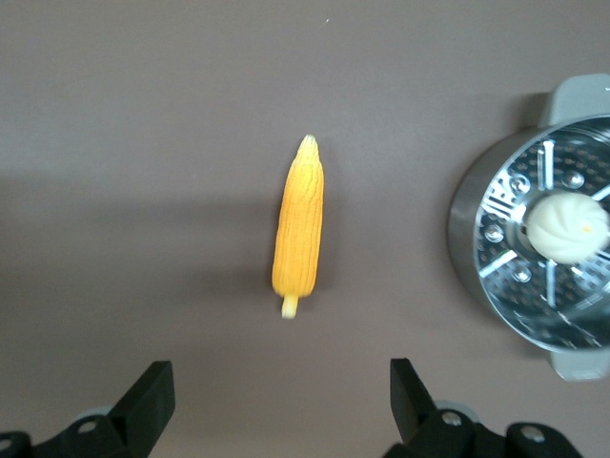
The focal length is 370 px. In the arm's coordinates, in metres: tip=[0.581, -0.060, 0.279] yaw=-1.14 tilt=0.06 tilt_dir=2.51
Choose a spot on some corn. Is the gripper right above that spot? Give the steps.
Corn: at (299, 228)
Spot straight below the gripper: (306, 253)
Error right in the image: about -0.007 m
Error up in the image: about 0.028 m
Image right, in the arm's axes = (cos(yaw), sin(yaw)) = (cos(-1.14), sin(-1.14)) = (0.418, -0.909)
Image up, in the arm's axes = (-sin(yaw), cos(yaw)) = (0.909, 0.418)
Move = error right * image right + error up * image up = -0.007 * (0.418, -0.909) + 0.028 * (0.909, 0.418) = (0.023, 0.018) m
Target = tip + move = (0.581, -0.060) + (0.023, 0.018) = (0.604, -0.042) m
Distance to move = sqrt(0.023^2 + 0.018^2) = 0.029 m
Lined up (within 0.02 m)? 0.029 >= 0.02, so no
